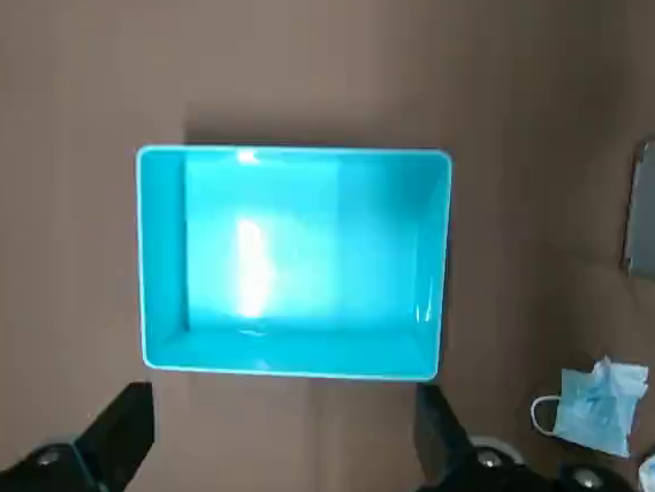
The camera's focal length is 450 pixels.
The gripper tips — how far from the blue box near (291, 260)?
roughly 41.4 cm
